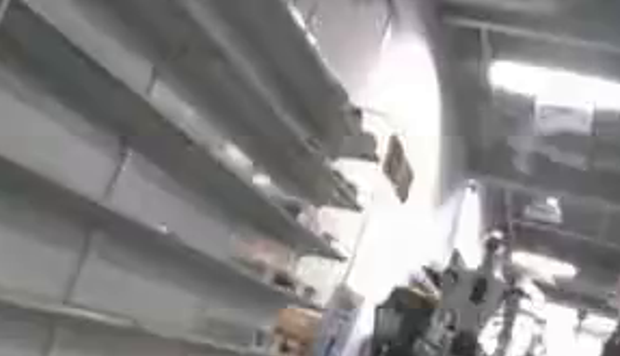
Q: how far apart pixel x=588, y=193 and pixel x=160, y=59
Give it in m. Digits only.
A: 7.08
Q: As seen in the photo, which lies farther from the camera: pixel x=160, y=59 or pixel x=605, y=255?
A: pixel x=605, y=255
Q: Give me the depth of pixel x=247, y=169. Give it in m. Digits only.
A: 3.58
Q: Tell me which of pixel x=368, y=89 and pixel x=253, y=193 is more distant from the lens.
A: pixel x=368, y=89
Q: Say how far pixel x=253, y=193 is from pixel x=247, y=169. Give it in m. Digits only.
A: 0.63
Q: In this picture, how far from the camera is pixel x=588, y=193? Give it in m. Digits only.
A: 8.47
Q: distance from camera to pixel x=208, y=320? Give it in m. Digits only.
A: 3.47
